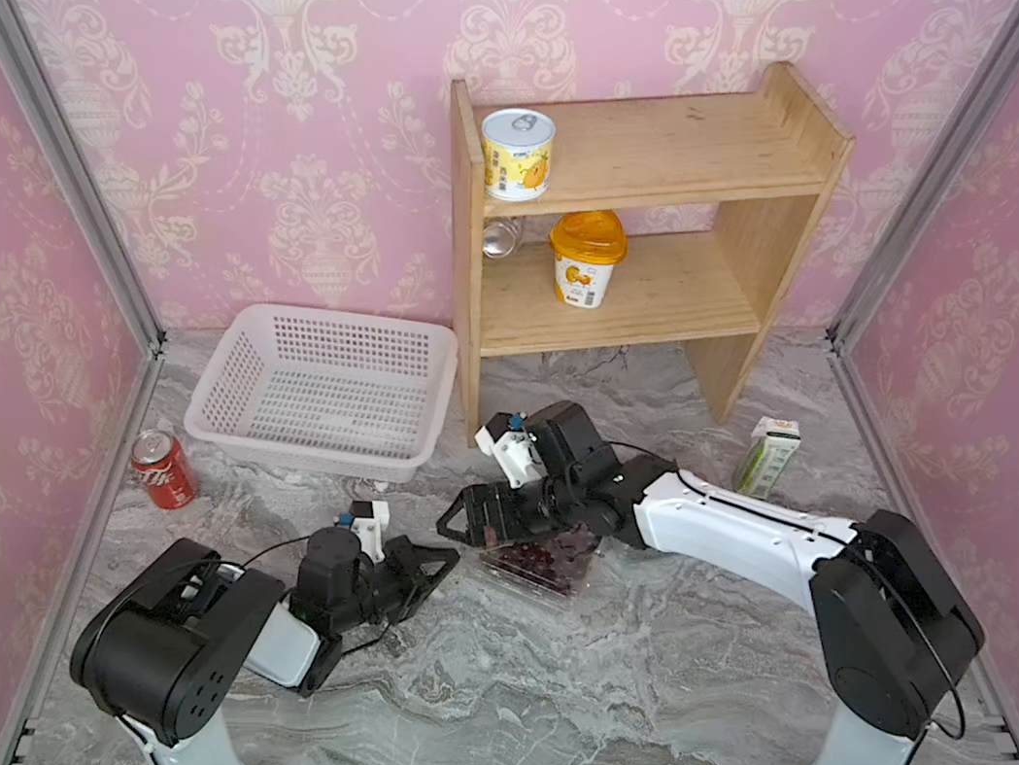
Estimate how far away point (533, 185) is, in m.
0.746
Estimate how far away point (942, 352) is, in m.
1.025
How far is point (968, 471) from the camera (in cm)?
97.6
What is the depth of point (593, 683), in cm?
86.4
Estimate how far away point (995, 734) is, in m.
0.851
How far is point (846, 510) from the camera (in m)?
1.018
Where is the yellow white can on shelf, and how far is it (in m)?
(518, 160), 0.724 m
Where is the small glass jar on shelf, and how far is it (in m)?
(500, 234), 0.964 m
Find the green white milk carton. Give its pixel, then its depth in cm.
(774, 441), 92.6 cm
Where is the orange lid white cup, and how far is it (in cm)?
(586, 247), 89.4 cm
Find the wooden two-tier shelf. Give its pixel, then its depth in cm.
(614, 225), 91.0 cm
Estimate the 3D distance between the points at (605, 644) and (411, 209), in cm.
66.5
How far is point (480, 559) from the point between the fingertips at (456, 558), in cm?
5.0
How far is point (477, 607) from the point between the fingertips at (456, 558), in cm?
7.4
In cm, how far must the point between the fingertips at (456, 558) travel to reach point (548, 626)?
14.5
